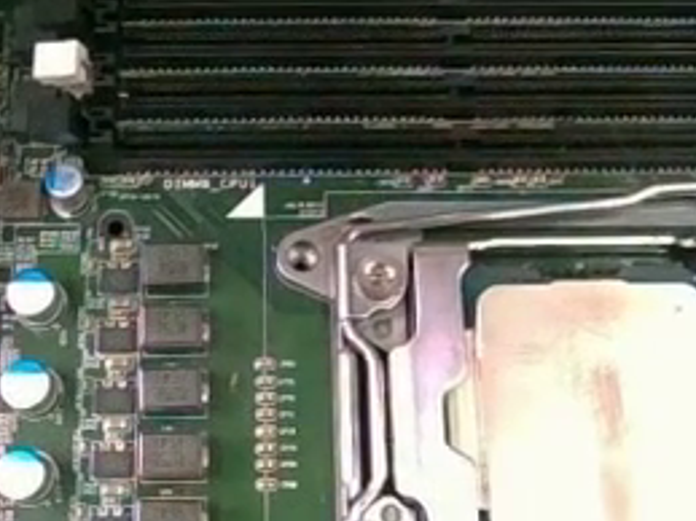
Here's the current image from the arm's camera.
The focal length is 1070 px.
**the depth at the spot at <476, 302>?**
Looks like 17.9 centimetres.

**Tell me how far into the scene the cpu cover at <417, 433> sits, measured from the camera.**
Roughly 17.1 centimetres.

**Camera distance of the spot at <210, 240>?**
About 18.3 centimetres.

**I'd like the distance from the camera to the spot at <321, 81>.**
Close to 19.0 centimetres.

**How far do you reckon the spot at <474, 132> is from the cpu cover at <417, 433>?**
About 5.5 centimetres apart.

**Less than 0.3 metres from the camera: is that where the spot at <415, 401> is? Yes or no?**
Yes.

